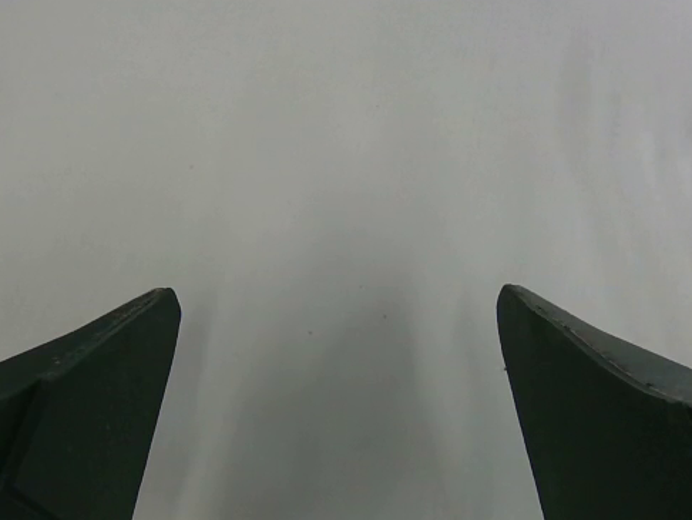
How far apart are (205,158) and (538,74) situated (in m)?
0.151

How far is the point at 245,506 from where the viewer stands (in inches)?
6.87

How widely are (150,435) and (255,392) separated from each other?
2.39 inches

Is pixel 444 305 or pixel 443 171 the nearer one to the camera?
pixel 444 305

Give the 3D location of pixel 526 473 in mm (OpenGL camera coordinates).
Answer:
(57, -67, -180)

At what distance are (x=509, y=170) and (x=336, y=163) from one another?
7.0 centimetres

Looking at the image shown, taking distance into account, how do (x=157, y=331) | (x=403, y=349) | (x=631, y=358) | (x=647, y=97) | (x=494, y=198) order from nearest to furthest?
1. (x=631, y=358)
2. (x=157, y=331)
3. (x=403, y=349)
4. (x=494, y=198)
5. (x=647, y=97)

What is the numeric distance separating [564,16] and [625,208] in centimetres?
10.4

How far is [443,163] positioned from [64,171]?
0.155 m

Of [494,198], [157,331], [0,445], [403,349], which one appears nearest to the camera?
[0,445]

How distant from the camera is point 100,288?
7.95 inches

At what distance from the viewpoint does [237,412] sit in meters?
0.186

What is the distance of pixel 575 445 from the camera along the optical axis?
10.4 centimetres

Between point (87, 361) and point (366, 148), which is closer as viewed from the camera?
point (87, 361)

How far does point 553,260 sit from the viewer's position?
0.210 meters

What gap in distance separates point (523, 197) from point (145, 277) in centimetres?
14.8

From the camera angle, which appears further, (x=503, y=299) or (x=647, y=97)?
(x=647, y=97)

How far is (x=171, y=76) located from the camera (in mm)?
242

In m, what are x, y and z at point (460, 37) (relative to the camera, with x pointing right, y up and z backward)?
(0.053, 0.103, -0.253)

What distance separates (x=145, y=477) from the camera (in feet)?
0.580

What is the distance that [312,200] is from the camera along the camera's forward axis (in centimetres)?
21.8

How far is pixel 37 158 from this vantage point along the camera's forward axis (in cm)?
22.4

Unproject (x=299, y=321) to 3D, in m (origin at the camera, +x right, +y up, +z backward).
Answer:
(-0.016, -0.021, -0.198)
